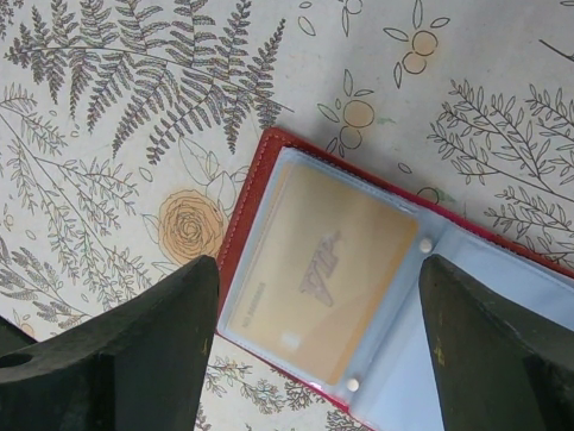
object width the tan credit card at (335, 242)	6 cm
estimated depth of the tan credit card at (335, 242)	21 cm
